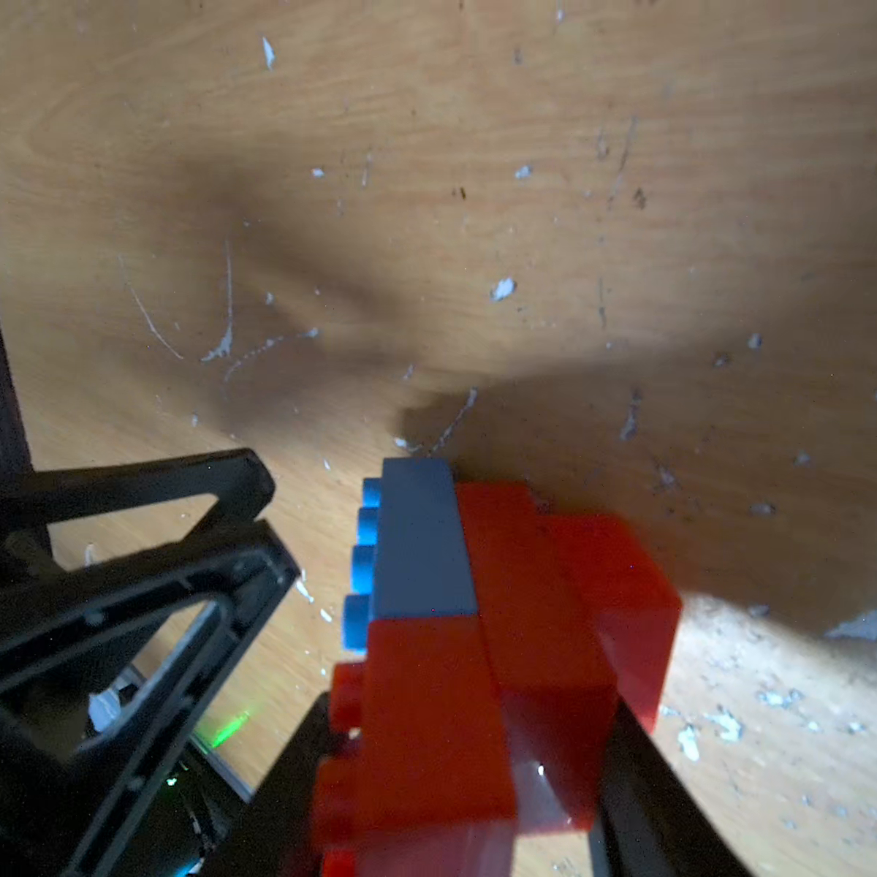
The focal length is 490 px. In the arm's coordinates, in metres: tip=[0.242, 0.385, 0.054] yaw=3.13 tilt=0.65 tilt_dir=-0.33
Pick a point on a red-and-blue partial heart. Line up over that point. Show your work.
Red-and-blue partial heart: at (471, 631)
Where the gripper would land: (554, 596)
Gap right in the picture ≈ 0.007 m (measured in the arm's xy plane; from this camera angle, the point appears left of the landing spot)
Gap up in the picture ≈ 0.022 m (measured in the arm's xy plane; from this camera angle, the point appears below the landing spot)
Picture right, in the arm's axes = (cos(yaw), sin(yaw)) = (cos(3.13), sin(3.13)) = (-1.000, 0.012)
Picture up, in the arm's axes = (-sin(yaw), cos(yaw)) = (-0.012, -1.000)
Move = gap right * picture right + gap up * picture up = 0.007 * (-1.000, 0.012) + 0.022 * (-0.012, -1.000) = (-0.007, -0.022) m
Target = tip + move = (0.242, 0.385) + (-0.007, -0.022) = (0.235, 0.363) m
Distance to move = sqrt((-0.007)^2 + (-0.022)^2) = 0.023 m
Lined up to begin with (within 0.02 m)? 0.023 >= 0.02, so no
